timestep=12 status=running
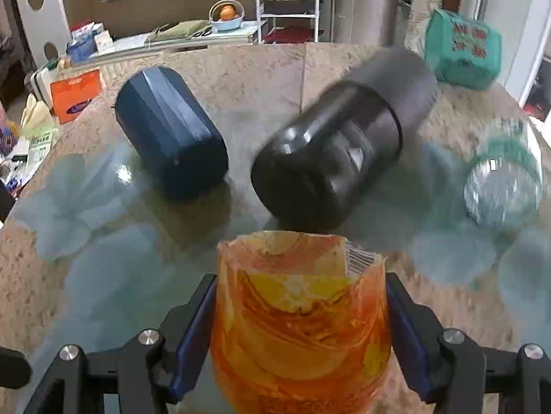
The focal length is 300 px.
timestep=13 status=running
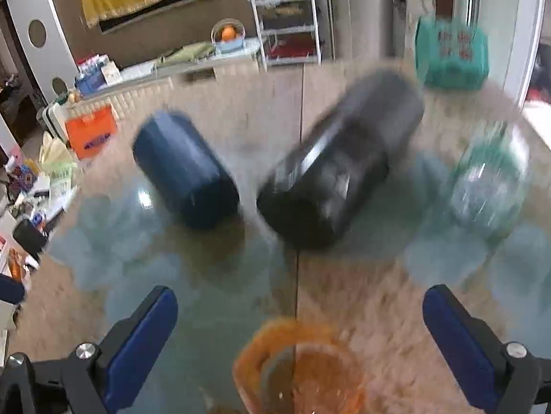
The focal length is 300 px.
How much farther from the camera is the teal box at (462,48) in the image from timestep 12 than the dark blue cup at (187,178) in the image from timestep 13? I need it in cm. 8.1 cm
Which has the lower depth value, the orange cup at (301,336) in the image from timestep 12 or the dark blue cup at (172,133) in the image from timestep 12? The orange cup
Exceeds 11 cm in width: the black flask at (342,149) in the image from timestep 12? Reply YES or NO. NO
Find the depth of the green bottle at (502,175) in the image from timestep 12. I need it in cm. Approximately 17.2 cm
